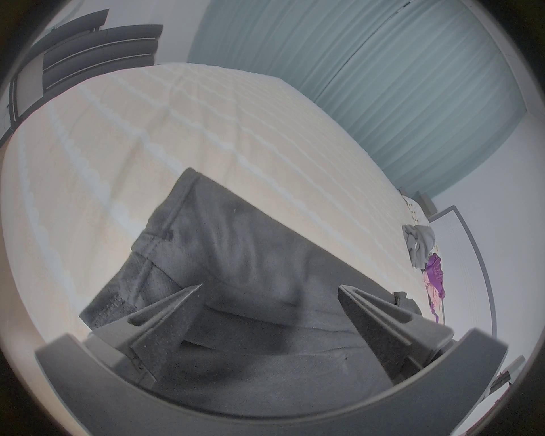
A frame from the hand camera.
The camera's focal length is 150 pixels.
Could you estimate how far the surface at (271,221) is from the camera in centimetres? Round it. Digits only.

16

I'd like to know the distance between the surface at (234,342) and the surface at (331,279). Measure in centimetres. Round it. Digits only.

13

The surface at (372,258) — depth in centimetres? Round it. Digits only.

26

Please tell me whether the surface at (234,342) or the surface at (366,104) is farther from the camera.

surface at (366,104)

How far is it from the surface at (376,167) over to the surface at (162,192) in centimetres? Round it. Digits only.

121

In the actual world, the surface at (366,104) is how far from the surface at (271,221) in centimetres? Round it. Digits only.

153

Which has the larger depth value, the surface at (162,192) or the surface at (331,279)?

surface at (331,279)

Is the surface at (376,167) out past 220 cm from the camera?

no

